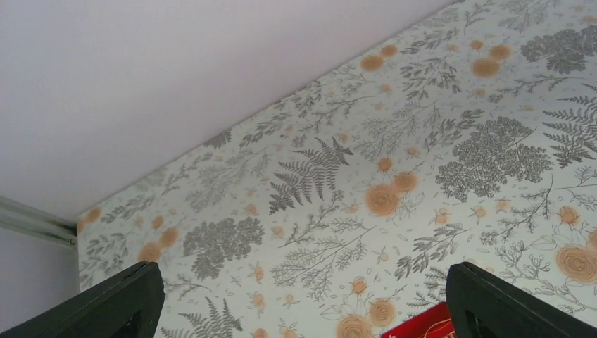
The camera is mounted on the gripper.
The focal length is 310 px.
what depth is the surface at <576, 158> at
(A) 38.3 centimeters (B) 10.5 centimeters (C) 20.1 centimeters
A
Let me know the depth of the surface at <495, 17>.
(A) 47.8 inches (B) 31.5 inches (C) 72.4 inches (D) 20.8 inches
D
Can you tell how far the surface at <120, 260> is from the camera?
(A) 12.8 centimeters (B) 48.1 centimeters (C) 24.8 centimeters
B
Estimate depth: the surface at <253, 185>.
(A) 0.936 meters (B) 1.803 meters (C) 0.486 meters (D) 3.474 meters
C
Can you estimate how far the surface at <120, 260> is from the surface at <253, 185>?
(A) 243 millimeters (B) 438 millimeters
A
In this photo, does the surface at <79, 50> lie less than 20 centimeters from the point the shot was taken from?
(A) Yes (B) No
B
